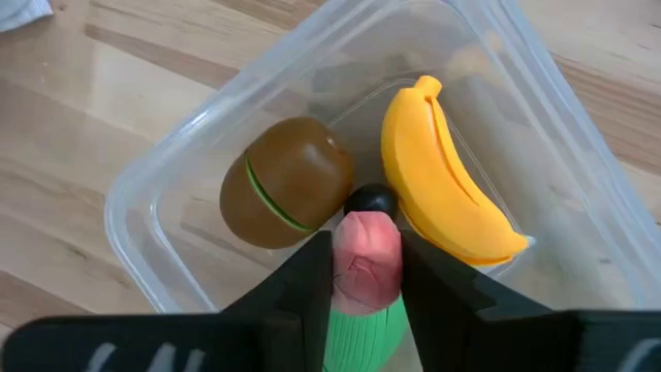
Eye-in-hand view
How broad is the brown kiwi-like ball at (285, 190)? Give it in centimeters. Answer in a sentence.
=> The breadth of the brown kiwi-like ball at (285, 190) is about 6.3 cm.
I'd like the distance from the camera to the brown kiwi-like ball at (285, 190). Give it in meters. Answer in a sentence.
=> Measured from the camera, the brown kiwi-like ball at (285, 190) is 0.144 m away.
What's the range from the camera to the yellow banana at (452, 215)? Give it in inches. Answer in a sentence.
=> The camera is separated from the yellow banana at (452, 215) by 5.8 in.
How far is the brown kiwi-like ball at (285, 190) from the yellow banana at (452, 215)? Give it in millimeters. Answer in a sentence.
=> In the real scene, the brown kiwi-like ball at (285, 190) and the yellow banana at (452, 215) are separated by 74 mm, point to point.
